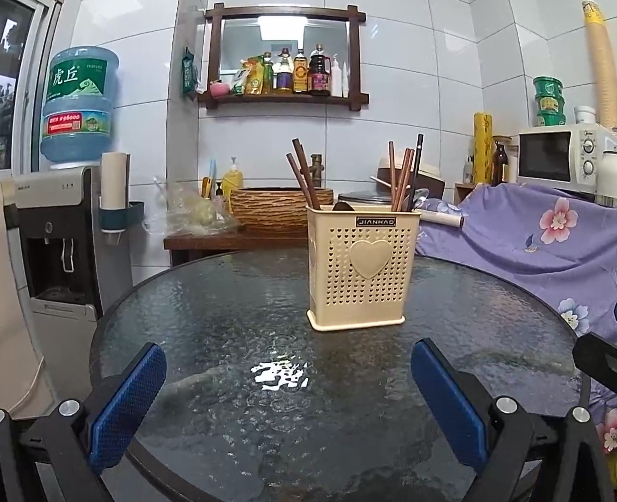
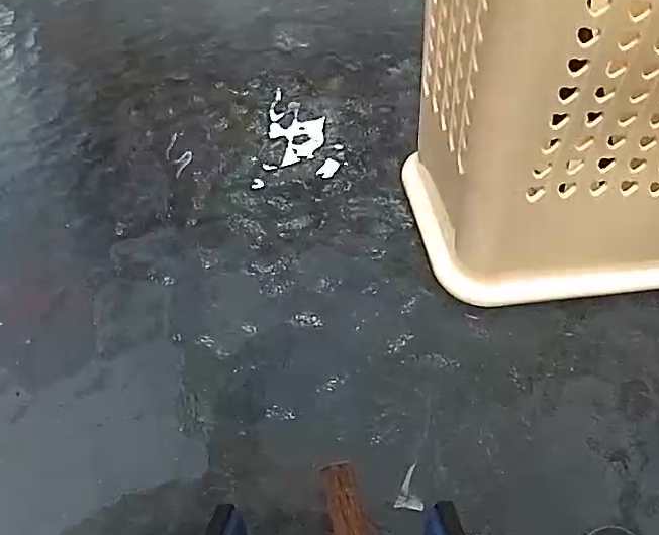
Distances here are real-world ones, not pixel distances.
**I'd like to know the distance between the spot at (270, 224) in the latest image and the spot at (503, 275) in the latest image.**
7.1 cm

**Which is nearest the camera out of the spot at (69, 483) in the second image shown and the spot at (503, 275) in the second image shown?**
The spot at (69, 483) in the second image shown

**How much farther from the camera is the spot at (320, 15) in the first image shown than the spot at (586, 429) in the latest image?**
102.9 cm

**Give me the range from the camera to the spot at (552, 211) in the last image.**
14.2 cm

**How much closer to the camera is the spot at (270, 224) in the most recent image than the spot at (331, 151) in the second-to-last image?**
119.4 cm

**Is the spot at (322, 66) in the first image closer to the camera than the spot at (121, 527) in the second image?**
No

